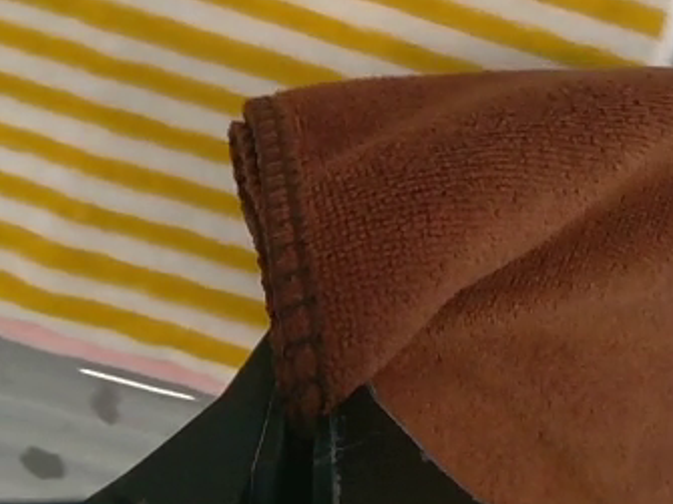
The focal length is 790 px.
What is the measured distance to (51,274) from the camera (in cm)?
26.8

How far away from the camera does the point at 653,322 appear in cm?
20.5

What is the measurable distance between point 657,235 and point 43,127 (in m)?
0.187

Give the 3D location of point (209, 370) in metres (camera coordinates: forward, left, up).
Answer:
(0.283, 0.045, -0.042)

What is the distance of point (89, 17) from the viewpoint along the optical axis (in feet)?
0.788

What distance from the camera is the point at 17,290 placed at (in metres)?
0.270

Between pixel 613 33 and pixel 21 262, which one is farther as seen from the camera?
pixel 21 262

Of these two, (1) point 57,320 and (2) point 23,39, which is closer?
(2) point 23,39

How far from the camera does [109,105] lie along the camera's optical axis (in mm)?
248

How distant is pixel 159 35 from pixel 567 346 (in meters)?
0.152

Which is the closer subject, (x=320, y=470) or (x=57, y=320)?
(x=320, y=470)

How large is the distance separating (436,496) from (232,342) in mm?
206

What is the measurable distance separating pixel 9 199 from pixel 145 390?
102 mm

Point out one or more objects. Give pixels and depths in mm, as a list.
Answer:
- yellow-striped towel (1,29): 242 mm

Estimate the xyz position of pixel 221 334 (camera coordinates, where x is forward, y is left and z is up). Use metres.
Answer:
(0.277, 0.040, -0.029)

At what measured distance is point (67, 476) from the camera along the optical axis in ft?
1.097

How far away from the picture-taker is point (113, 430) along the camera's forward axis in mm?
328

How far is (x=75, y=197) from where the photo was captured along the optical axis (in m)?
0.259
